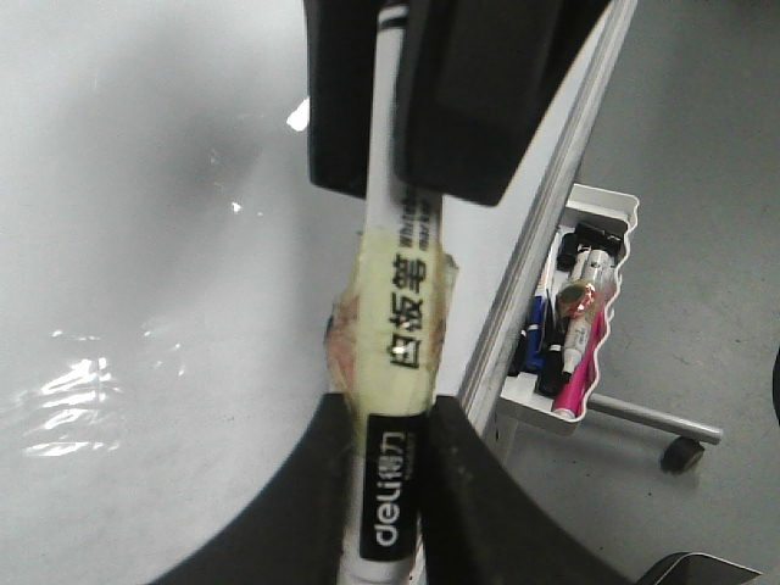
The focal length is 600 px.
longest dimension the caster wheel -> About 7.3 centimeters.
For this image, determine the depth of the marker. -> 10.9 centimeters.
